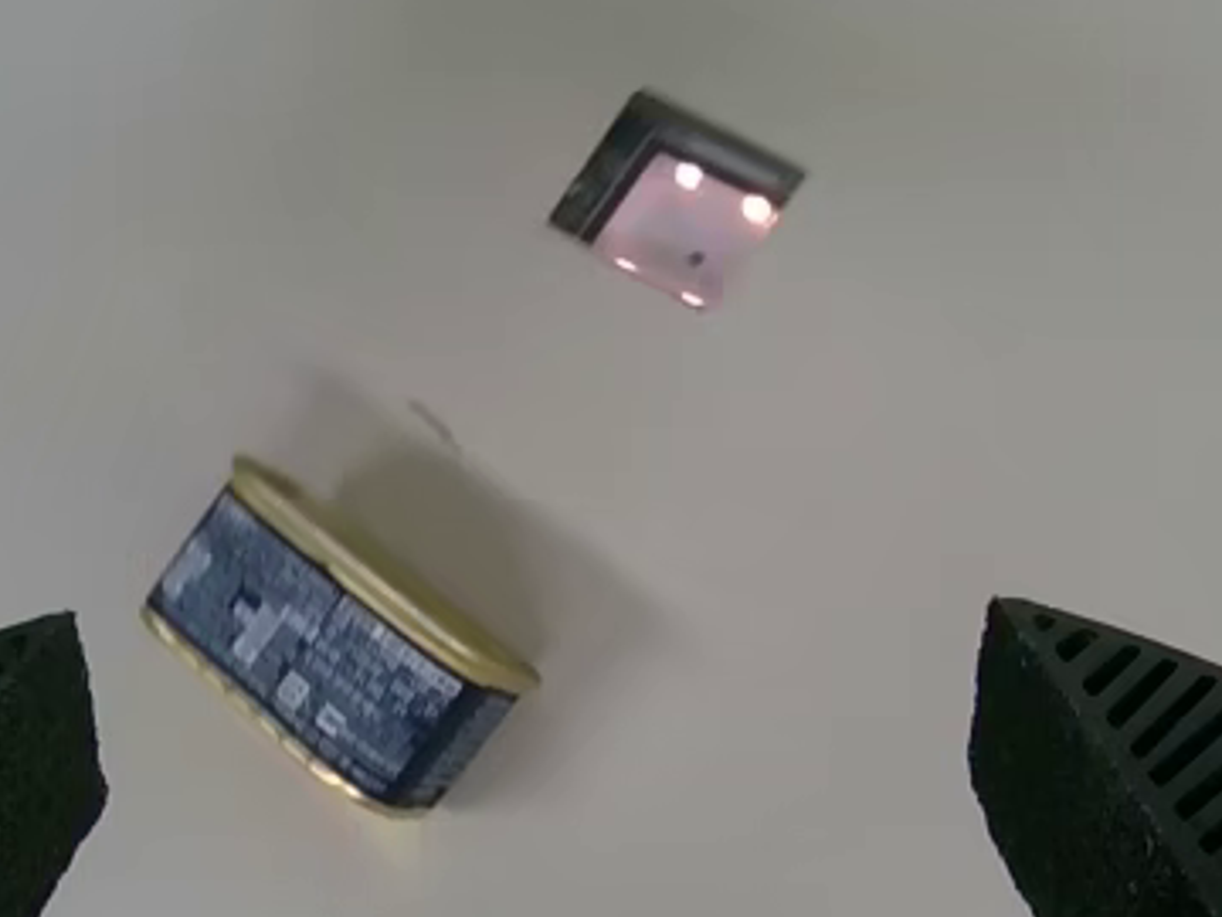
Width across the can, please.
Answer:
2.1 in
Estimate the physical length of the can from the picture.
Answer:
3.7 in
distance camera the can
Answer:
13.5 in
